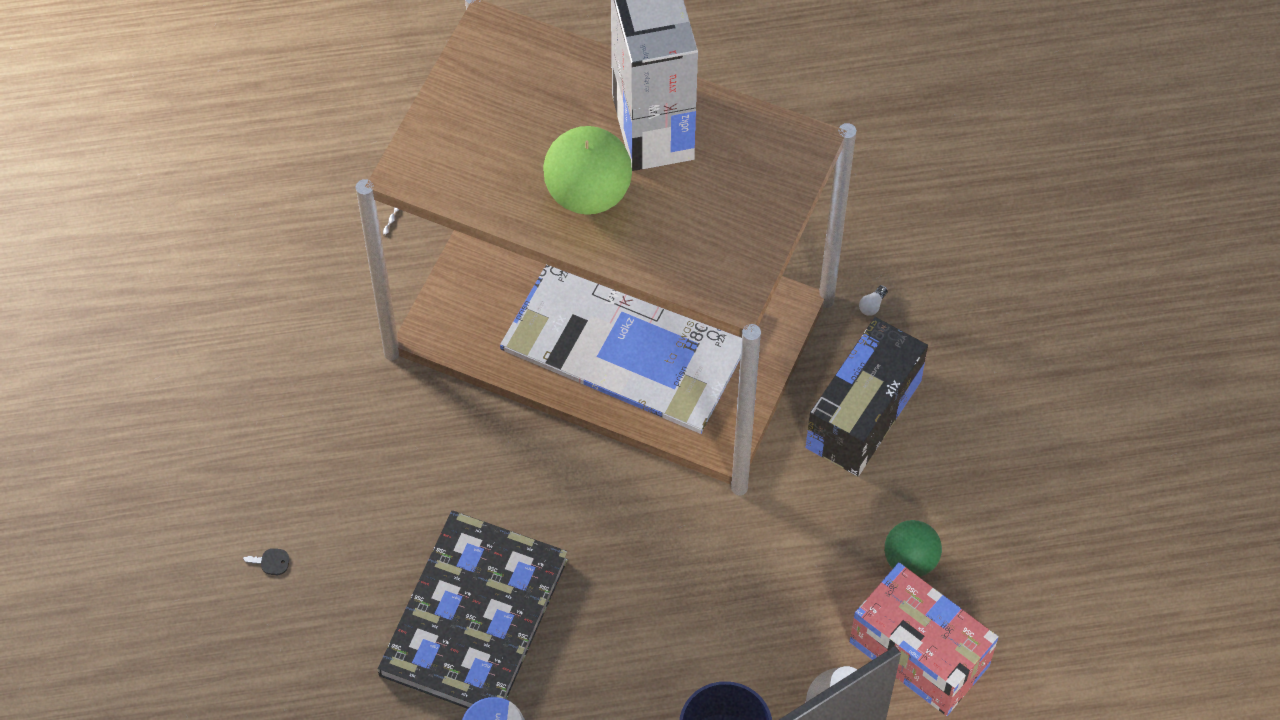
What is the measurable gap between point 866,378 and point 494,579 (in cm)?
42.2

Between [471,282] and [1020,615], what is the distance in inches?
26.20

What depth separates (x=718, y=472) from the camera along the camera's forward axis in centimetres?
267.6

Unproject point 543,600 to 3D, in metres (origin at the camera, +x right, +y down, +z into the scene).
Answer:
(-0.095, 0.236, 2.603)

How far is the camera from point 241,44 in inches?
116.16

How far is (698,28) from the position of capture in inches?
116.61

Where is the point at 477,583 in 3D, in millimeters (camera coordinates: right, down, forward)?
(-160, 220, 2612)

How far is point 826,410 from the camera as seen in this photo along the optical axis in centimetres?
263.9

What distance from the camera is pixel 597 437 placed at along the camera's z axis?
2713 mm

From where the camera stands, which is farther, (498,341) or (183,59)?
(183,59)

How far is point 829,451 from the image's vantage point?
8.799ft

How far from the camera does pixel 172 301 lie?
279.0 cm

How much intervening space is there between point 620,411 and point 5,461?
0.63 meters

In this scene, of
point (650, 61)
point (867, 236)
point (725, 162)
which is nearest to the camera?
point (650, 61)

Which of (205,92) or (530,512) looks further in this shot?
(205,92)

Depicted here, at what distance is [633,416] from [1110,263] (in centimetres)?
54.2

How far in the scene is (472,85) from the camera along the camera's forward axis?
2.54m

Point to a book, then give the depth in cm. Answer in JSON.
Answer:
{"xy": [624, 347], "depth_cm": 273.3}
